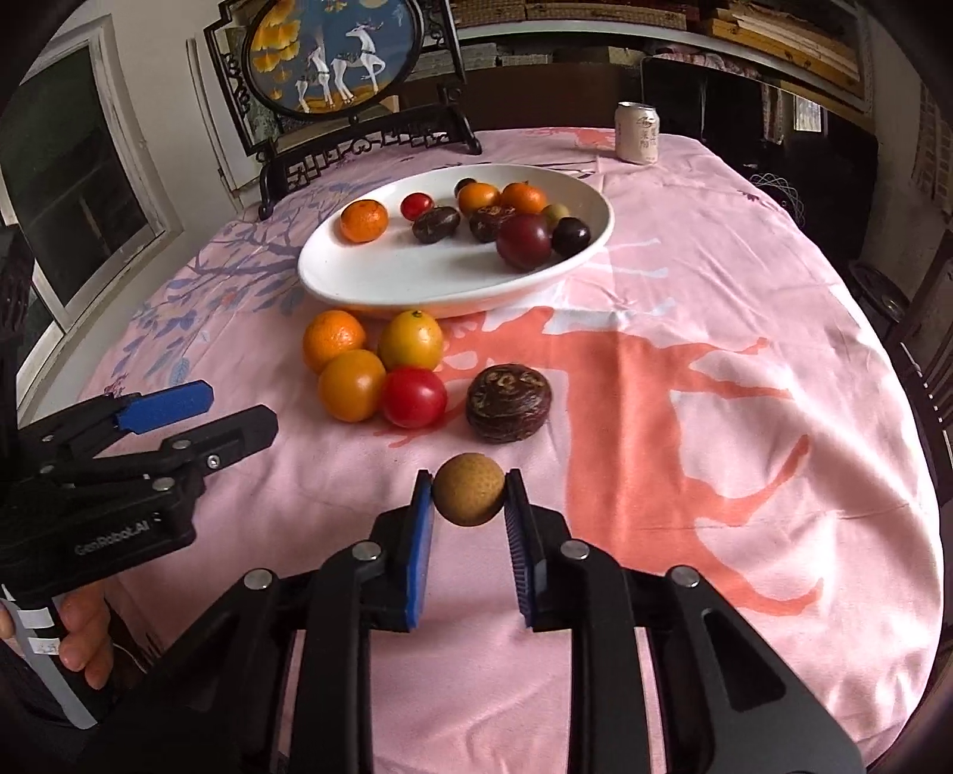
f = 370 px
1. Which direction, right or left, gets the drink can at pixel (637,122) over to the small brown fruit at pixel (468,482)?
left
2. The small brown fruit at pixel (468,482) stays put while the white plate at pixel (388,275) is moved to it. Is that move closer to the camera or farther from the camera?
closer
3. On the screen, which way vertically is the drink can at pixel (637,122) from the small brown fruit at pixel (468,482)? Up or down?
up
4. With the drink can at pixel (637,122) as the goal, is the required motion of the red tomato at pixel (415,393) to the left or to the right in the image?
right
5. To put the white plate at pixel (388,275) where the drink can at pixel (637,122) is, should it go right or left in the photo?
right
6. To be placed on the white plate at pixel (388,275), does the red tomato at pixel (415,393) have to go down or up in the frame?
up
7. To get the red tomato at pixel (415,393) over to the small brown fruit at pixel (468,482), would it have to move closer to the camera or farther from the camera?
closer
